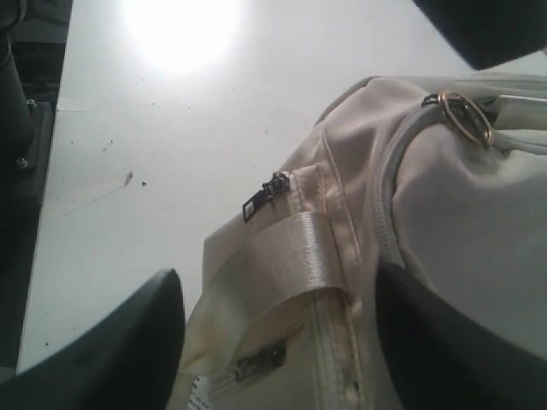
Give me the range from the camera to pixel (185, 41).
55.7 cm

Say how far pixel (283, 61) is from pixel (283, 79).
4.4 cm

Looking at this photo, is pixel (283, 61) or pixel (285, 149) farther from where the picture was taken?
pixel (283, 61)

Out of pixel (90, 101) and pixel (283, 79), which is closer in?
pixel (90, 101)

